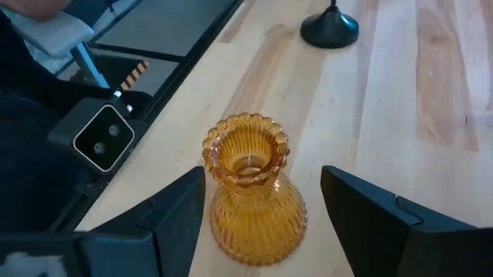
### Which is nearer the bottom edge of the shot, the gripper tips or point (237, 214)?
point (237, 214)

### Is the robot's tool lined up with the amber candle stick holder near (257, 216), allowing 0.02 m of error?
no

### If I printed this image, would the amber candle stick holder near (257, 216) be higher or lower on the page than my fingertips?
lower

